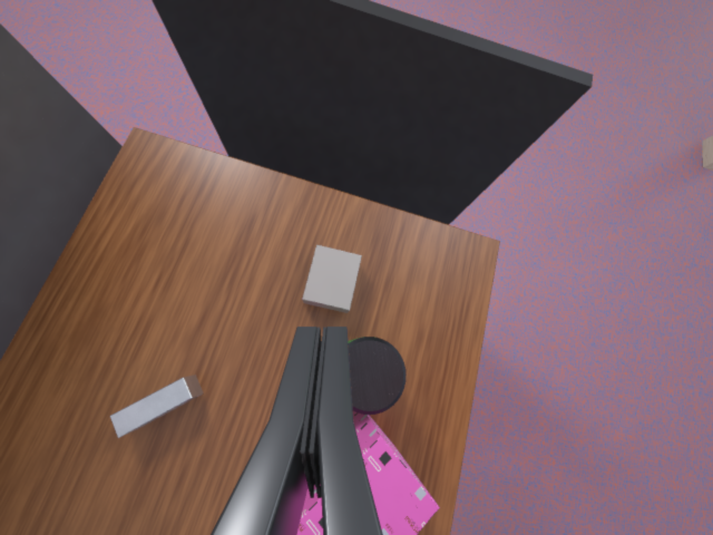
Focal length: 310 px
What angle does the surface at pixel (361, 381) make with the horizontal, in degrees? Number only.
0
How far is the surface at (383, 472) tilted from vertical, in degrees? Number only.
90
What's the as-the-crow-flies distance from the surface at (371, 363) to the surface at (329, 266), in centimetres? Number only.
15
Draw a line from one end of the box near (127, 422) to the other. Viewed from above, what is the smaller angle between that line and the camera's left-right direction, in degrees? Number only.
29
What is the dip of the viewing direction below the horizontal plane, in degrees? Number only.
75
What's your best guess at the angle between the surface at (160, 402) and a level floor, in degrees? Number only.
0
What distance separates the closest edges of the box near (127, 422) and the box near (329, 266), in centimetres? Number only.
16
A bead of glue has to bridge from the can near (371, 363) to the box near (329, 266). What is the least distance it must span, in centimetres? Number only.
4
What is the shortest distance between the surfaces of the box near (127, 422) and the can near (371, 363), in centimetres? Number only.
16
